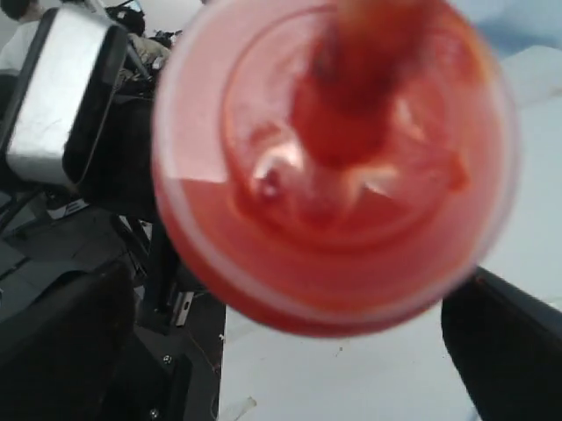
> Camera distance of pixel (x=484, y=288)?
[a] 100 millimeters
[b] 62 millimeters
a
> Find the distance between pixel (x=501, y=310) and the camera.
[a] 92 millimeters
[b] 159 millimeters
a
> Distance from camera to pixel (x=385, y=346): does it exceed 300 millimeters?
[a] Yes
[b] No
a
> Quick one: depth of pixel (x=60, y=228)?
[a] 6801 millimeters
[b] 1763 millimeters
[c] 3462 millimeters
[d] 897 millimeters
c
> How far away does pixel (x=12, y=360) sit from the point where this was shot?
[a] 71 millimeters
[b] 41 millimeters
a
> From where this photo was taken, how far away is pixel (x=520, y=75)?
[a] 528 millimeters
[b] 798 millimeters
[c] 1205 millimeters
b
> Quick one: depth of pixel (x=495, y=267)?
[a] 115 millimeters
[b] 228 millimeters
[c] 452 millimeters
c
